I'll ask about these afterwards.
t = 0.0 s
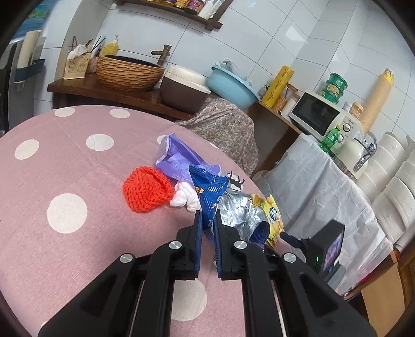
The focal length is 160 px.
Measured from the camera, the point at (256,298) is 44mm away.
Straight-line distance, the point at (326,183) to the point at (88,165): 795mm.
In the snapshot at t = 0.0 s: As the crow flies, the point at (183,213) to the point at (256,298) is 239mm.
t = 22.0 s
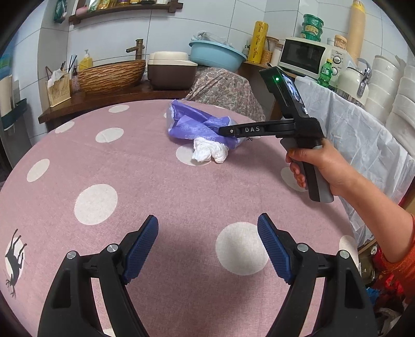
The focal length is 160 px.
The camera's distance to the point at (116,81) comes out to 534mm.
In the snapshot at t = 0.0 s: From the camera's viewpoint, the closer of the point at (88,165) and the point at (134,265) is the point at (134,265).
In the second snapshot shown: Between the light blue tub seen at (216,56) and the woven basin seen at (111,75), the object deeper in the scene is the light blue tub.
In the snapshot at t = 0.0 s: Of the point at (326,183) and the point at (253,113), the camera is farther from the point at (253,113).
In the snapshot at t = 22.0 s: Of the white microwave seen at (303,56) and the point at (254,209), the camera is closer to the point at (254,209).
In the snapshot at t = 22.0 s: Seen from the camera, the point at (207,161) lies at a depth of 278mm.
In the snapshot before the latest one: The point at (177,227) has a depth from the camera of 245mm.
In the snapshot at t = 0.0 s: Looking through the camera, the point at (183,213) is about 274mm away.
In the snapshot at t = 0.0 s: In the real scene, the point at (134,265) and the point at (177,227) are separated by 189mm, point to point.
